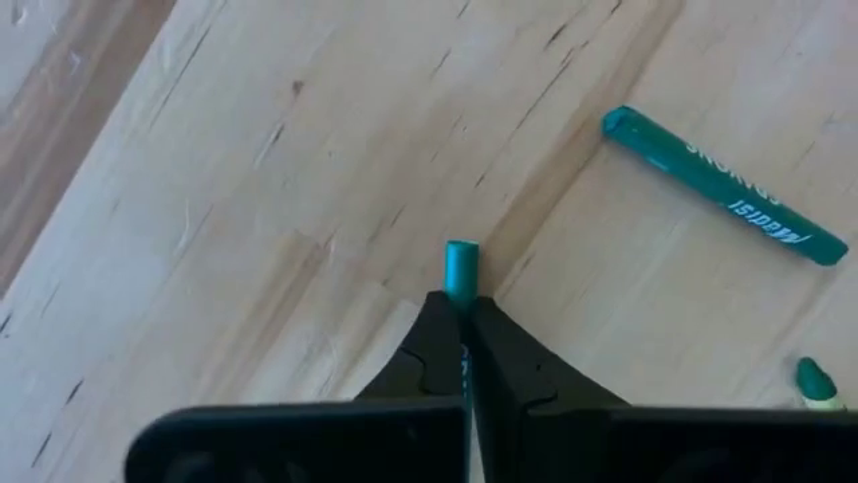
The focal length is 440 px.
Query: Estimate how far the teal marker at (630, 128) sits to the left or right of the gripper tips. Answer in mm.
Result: For the teal marker at (630, 128): 29mm right.
